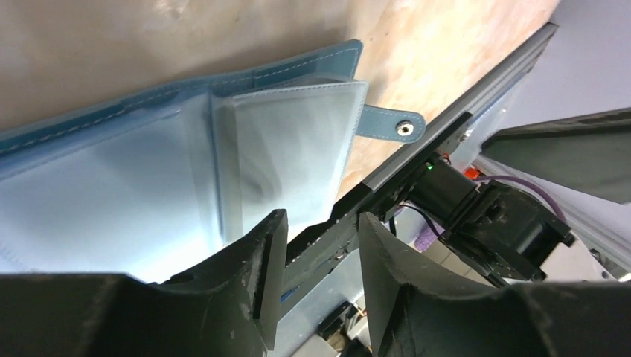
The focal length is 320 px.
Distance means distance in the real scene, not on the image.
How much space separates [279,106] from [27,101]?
0.069 meters

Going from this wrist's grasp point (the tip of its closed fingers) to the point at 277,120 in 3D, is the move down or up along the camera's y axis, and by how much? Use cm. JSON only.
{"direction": "up", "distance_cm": 4.1}

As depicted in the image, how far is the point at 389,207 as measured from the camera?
0.355m

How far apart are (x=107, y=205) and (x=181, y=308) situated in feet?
0.234

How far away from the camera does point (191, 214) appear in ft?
0.427

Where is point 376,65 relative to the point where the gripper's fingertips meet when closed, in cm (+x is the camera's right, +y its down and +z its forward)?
(3.1, -8.3, 3.0)

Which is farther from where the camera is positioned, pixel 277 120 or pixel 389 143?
pixel 389 143

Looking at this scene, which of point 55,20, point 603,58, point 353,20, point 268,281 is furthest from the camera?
point 603,58

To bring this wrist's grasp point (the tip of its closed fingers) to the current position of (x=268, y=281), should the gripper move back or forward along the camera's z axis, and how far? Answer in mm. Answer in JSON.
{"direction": "back", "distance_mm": 52}

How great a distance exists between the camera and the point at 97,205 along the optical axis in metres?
0.095

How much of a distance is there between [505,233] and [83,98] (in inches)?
12.87

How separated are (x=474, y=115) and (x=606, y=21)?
21.6 cm

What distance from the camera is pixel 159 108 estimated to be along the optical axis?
0.094m

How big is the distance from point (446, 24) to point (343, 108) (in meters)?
0.129

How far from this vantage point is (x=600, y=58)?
0.444 m

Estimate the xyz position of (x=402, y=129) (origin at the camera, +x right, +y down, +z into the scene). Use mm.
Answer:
(49, -29, 194)

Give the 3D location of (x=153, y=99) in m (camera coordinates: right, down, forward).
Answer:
(-0.050, -0.024, 0.095)

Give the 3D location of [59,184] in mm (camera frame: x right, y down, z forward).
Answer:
(-69, 1, 83)

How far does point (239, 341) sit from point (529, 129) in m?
0.106

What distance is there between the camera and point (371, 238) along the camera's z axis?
11.0cm

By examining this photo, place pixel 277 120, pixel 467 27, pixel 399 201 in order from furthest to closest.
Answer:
pixel 399 201 → pixel 467 27 → pixel 277 120

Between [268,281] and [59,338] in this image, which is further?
[268,281]

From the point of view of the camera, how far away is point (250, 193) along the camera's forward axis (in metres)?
0.141

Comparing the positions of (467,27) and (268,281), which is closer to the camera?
(268,281)

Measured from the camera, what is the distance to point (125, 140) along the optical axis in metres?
0.089

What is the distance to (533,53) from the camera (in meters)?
0.452

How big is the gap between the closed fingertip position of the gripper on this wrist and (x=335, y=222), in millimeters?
163
